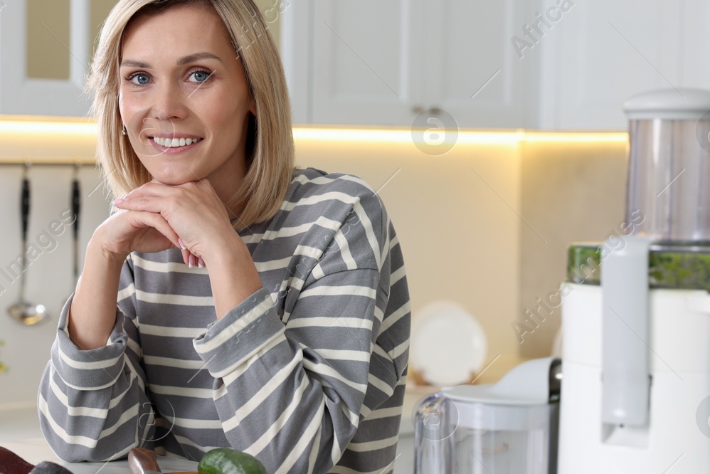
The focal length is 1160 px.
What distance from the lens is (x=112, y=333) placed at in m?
1.43

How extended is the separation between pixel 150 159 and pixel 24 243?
1.23 m

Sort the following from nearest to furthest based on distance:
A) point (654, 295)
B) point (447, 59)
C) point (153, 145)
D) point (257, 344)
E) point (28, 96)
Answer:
point (654, 295) → point (257, 344) → point (153, 145) → point (28, 96) → point (447, 59)

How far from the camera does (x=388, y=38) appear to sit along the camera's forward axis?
293 centimetres

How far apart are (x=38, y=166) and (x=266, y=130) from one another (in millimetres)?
1273

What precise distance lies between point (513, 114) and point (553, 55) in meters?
0.19

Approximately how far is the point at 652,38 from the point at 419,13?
58 cm

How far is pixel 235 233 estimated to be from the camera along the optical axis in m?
1.37

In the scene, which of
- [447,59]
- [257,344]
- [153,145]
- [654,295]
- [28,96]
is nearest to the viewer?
[654,295]

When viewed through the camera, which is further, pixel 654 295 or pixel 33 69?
pixel 33 69

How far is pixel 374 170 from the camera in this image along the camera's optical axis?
10.7ft

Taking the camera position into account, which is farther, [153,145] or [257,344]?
[153,145]

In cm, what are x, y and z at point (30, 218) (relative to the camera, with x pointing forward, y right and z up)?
(267, -76, 4)

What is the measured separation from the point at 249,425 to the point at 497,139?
2.38 m

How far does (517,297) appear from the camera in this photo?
11.8ft

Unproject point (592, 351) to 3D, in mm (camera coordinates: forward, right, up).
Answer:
(926, 188, -91)

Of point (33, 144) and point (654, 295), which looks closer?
point (654, 295)

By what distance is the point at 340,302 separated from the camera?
4.49ft

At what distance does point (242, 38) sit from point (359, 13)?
1.40 m

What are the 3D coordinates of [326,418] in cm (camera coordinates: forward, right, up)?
(130, -3, -20)

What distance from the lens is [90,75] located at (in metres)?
1.61

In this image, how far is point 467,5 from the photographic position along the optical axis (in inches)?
122

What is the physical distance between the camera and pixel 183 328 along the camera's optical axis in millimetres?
1501
